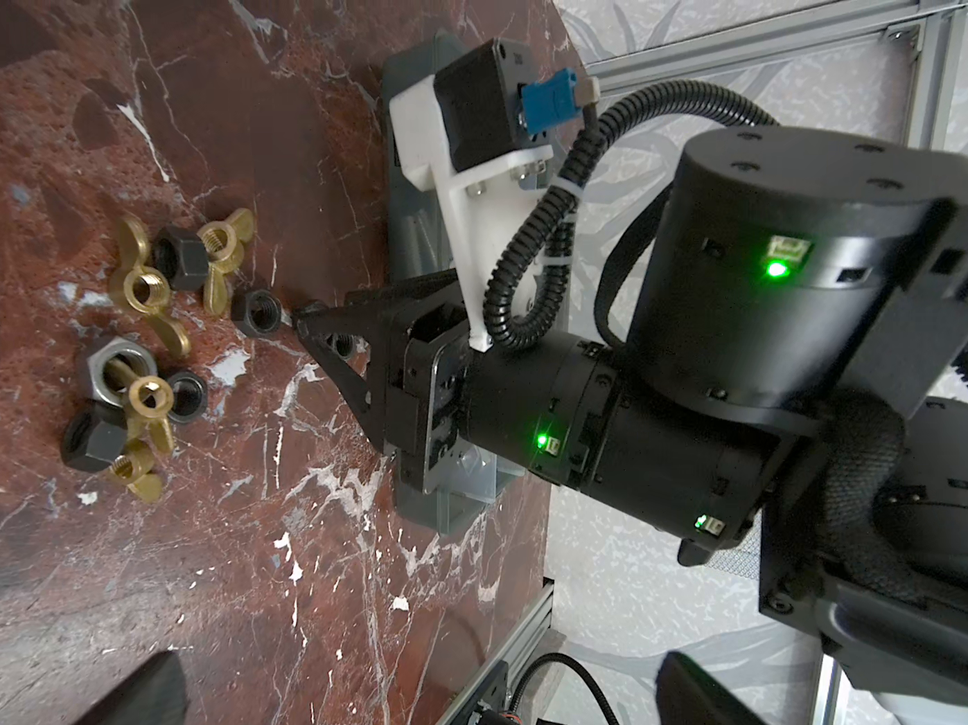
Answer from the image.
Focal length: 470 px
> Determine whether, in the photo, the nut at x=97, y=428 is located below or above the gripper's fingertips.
above
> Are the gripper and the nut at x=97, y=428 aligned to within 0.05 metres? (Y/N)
N
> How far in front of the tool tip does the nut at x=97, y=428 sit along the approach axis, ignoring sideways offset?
around 3.2 inches
